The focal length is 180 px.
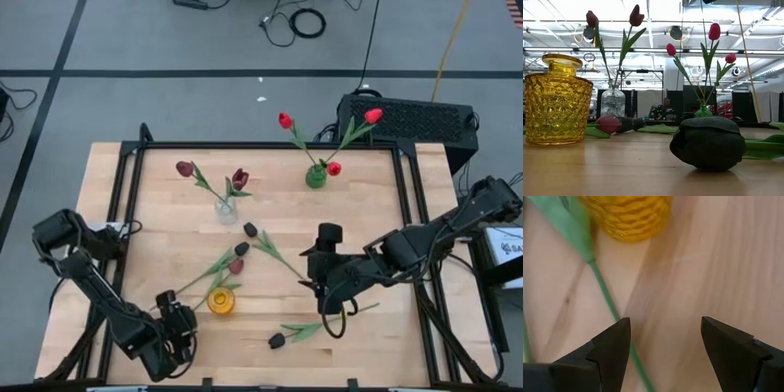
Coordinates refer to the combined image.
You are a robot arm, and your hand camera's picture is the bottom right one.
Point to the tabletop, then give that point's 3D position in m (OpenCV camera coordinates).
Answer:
(734, 267), at (0.065, -0.022, 0.144)

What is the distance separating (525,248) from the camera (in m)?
0.148

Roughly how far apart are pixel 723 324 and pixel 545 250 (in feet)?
0.490

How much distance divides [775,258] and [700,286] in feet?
0.216

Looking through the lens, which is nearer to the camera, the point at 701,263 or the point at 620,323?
the point at 620,323

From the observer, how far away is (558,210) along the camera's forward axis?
0.438 ft

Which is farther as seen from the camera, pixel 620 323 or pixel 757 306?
pixel 757 306

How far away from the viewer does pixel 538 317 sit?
138mm

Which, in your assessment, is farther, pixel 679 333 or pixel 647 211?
pixel 679 333

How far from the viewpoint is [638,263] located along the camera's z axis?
0.145m

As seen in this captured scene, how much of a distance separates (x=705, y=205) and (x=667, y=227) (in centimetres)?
3.8

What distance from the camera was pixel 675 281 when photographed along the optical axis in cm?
14.2

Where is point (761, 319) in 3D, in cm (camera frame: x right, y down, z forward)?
(8.3, 2.0, 13.7)

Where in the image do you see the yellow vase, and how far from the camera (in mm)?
[628,215], 107 mm

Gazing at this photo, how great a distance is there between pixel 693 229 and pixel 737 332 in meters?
0.099

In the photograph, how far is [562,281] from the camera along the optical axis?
14.3 centimetres

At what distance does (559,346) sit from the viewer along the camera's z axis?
0.440 feet

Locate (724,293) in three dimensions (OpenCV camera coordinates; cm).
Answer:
(5.6, 0.0, 14.0)

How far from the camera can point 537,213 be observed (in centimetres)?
15.3
